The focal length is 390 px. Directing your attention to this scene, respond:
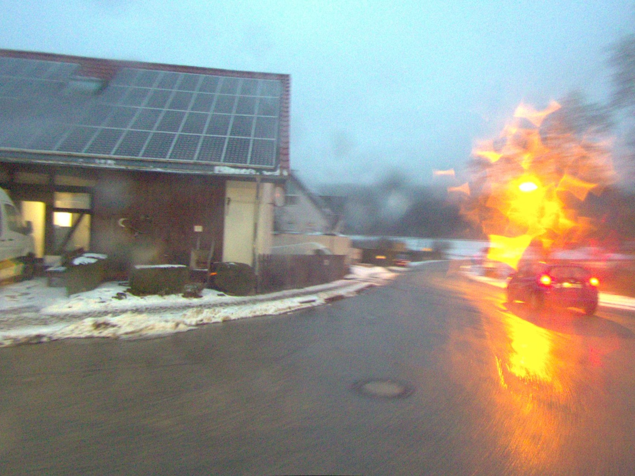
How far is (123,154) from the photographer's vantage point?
461 inches

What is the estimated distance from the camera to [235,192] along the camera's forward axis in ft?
41.6

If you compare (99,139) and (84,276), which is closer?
(84,276)

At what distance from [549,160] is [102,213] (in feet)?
92.3

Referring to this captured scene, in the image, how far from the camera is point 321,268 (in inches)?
653

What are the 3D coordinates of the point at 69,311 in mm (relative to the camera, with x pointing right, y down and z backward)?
(-5155, 1473, -8126)

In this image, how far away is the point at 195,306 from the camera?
341 inches

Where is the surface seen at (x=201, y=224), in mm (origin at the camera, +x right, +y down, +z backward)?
(-3712, -408, -12443)

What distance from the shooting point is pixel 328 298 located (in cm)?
1295

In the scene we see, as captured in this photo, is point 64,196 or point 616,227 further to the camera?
point 616,227

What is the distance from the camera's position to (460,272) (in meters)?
53.3

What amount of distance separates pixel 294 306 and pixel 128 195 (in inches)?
245

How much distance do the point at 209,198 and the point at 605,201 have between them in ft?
122

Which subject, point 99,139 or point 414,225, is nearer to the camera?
point 99,139

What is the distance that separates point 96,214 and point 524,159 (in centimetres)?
2624

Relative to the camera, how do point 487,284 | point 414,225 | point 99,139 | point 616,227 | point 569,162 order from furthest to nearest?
1. point 414,225
2. point 487,284
3. point 569,162
4. point 616,227
5. point 99,139

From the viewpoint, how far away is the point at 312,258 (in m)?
15.7

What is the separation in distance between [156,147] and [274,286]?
5.60 meters

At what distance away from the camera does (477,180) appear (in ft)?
95.0

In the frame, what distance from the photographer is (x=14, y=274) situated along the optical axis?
10361mm

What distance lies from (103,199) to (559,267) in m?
13.7

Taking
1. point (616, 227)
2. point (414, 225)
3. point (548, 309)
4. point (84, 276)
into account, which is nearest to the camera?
point (84, 276)

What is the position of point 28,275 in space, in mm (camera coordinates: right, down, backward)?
(-8034, 1018, -10902)
